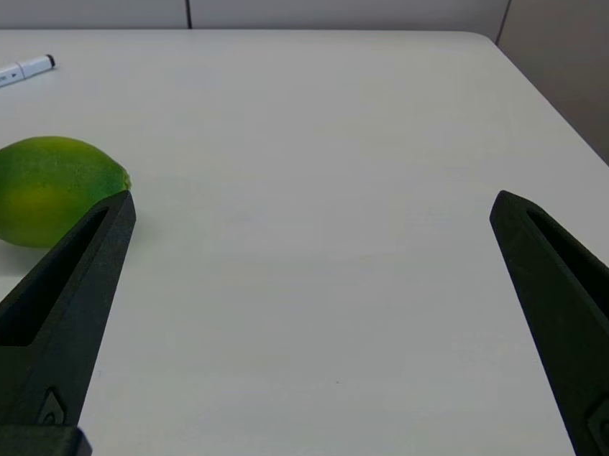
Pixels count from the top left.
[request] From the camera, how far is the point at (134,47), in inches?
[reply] About 22.2in
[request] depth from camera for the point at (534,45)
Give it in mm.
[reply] About 633mm
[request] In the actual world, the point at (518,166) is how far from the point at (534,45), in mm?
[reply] About 332mm
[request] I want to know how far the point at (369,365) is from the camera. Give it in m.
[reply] About 0.250m
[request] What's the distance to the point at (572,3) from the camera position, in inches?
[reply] About 23.4in
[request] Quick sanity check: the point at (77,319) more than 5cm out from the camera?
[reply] Yes
